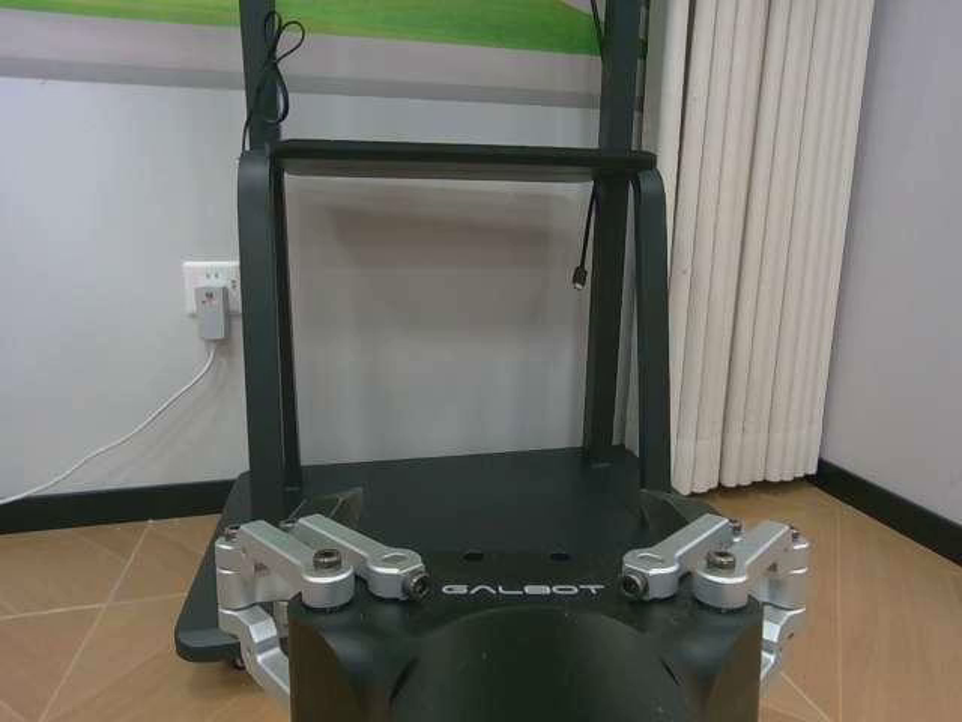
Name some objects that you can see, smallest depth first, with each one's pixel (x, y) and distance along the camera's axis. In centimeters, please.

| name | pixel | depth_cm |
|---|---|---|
| black cable | [274, 26] | 77.0 |
| white charger plug | [211, 301] | 91.0 |
| black metal rolling stand | [582, 498] | 91.5 |
| white wall socket | [196, 274] | 92.2 |
| cream pleated curtain | [753, 133] | 94.8 |

